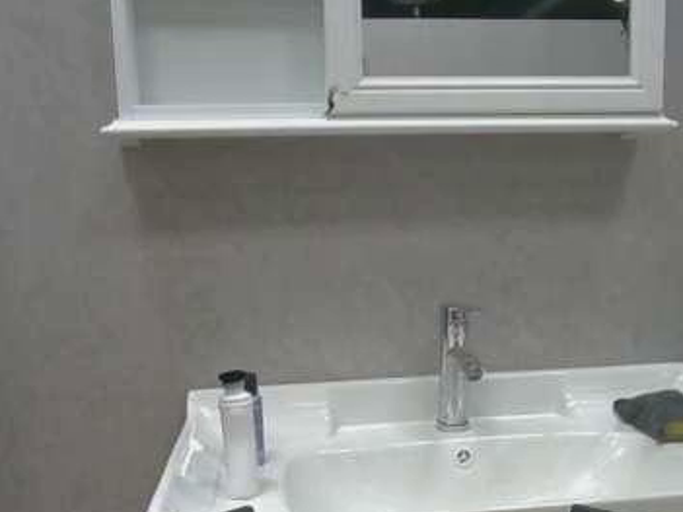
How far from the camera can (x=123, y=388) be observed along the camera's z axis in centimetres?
100.5

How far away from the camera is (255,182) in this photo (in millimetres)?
1024

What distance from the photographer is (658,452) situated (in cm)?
89.5

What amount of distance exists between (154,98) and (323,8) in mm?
268

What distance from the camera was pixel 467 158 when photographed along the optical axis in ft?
3.495

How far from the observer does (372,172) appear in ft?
3.435

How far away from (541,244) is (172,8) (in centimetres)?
64.9

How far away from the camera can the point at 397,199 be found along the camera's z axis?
1053mm

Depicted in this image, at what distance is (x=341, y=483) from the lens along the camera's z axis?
0.911 metres

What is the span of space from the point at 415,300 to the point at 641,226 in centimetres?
39.4

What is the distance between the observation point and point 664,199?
111.0cm

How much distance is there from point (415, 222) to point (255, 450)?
1.470 feet

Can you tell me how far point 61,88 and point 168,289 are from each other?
315 millimetres

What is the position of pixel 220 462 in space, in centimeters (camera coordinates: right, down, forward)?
(-16.3, 27.9, 89.2)

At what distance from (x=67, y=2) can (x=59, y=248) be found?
0.338m

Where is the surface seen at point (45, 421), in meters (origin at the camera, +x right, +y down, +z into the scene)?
(-0.442, 0.247, 0.992)

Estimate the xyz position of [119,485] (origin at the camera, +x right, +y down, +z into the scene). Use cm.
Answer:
(-34.1, 35.2, 100.7)

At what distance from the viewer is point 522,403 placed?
105.1 cm
